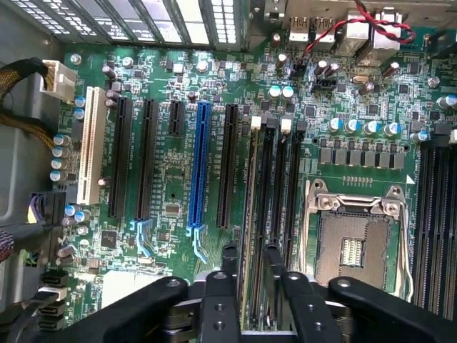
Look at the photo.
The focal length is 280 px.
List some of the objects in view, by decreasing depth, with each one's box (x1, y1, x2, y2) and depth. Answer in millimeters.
1. silver cylindrical capacitor: [56, 245, 76, 259], 210 mm
2. silver cylindrical capacitor: [74, 209, 91, 223], 209 mm
3. silver cylindrical capacitor: [53, 134, 71, 146], 209 mm
4. silver cylindrical capacitor: [51, 146, 70, 158], 209 mm
5. black expansion slot: [109, 97, 133, 218], 209 mm
6. silver cylindrical capacitor: [51, 158, 69, 170], 208 mm
7. silver cylindrical capacitor: [50, 170, 68, 182], 208 mm
8. black expansion slot: [134, 100, 159, 221], 208 mm
9. black expansion slot: [169, 100, 185, 136], 207 mm
10. silver cylindrical capacitor: [101, 65, 117, 80], 206 mm
11. black expansion slot: [217, 104, 238, 228], 204 mm
12. green computer motherboard: [64, 29, 457, 329], 202 mm
13. white expansion slot: [77, 86, 107, 205], 201 mm
14. white power connector: [40, 60, 77, 104], 201 mm
15. silver cylindrical capacitor: [344, 119, 359, 134], 198 mm
16. silver cylindrical capacitor: [363, 121, 379, 135], 198 mm
17. silver cylindrical capacitor: [276, 54, 287, 69], 197 mm
18. silver cylindrical capacitor: [323, 63, 339, 77], 197 mm
19. silver cylindrical capacitor: [314, 60, 328, 76], 196 mm
20. silver cylindrical capacitor: [381, 61, 400, 78], 193 mm

